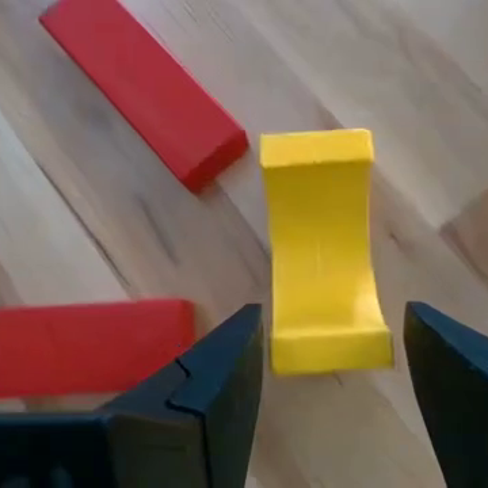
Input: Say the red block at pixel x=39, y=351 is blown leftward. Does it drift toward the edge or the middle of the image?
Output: the edge
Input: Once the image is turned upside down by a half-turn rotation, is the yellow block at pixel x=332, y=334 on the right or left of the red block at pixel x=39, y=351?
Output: left
